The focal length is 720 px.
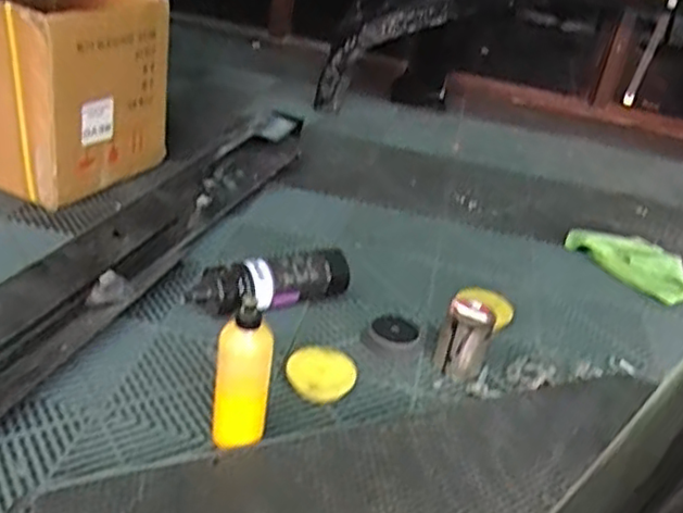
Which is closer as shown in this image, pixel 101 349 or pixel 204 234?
pixel 101 349

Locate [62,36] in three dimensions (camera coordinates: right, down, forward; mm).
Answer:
(-483, -381, 1248)

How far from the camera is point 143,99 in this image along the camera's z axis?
4.864ft

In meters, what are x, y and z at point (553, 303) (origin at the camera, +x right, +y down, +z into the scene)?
(0.376, 0.084, 1.281)

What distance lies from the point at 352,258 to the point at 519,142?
3.321ft

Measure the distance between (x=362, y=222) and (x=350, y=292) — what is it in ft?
1.097

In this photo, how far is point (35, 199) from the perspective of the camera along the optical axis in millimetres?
1409

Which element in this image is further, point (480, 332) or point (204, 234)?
point (204, 234)

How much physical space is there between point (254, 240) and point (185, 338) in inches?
12.76

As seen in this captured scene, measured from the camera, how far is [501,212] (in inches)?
64.08

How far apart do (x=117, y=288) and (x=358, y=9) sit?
1338 mm

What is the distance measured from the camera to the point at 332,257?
119.6 centimetres

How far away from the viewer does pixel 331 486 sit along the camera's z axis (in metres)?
0.862

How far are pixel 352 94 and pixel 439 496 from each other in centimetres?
148.8

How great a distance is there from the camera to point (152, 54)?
1468 mm

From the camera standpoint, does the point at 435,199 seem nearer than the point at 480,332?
No

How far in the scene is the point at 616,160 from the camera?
213.3cm

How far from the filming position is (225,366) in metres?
0.841

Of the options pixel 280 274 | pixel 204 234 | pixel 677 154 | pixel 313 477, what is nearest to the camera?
pixel 313 477

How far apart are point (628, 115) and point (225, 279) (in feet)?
5.944

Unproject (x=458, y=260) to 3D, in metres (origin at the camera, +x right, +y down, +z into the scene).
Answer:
(0.230, 0.007, 1.417)

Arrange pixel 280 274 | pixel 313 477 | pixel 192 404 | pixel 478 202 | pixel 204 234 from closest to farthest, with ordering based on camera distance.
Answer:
pixel 313 477 → pixel 192 404 → pixel 280 274 → pixel 204 234 → pixel 478 202

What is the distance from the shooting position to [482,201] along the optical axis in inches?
65.78
